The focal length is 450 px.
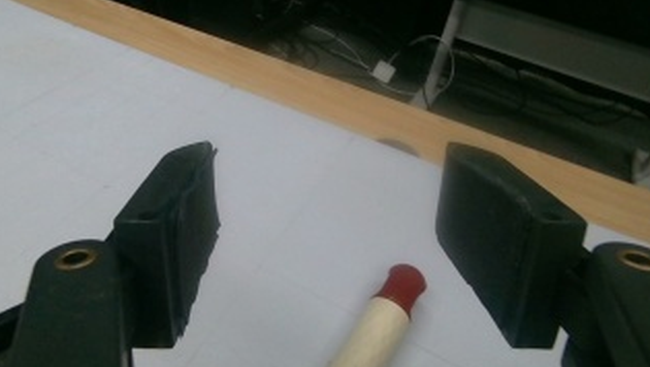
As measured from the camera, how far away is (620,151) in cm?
161.6

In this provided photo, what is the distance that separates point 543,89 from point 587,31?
465 millimetres

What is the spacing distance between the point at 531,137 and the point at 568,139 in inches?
5.31

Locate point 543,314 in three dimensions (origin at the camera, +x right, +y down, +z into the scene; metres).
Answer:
(0.037, 0.022, 0.079)

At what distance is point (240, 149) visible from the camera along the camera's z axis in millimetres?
338

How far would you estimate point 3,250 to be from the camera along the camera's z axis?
24.6 cm

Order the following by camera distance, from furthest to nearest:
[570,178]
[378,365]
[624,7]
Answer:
[624,7] → [570,178] → [378,365]

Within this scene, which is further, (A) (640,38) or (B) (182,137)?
(A) (640,38)

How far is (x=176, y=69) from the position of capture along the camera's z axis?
15.96 inches

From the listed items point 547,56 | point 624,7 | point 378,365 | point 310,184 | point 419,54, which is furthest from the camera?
point 419,54

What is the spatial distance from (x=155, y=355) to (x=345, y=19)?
1849mm

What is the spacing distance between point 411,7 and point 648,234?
1.448 meters

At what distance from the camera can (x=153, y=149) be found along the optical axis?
325 mm

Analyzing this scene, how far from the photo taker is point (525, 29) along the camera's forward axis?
1451 millimetres

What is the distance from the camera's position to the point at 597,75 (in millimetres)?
1452

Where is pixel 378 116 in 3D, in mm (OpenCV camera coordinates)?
(50, -63, 425)

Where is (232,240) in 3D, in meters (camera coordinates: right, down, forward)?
(-0.058, 0.035, 0.276)

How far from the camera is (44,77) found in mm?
369

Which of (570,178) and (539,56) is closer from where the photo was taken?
(570,178)

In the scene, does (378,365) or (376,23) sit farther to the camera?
(376,23)

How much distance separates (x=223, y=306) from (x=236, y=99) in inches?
7.78

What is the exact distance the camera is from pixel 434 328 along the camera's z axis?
254mm

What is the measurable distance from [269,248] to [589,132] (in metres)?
1.717
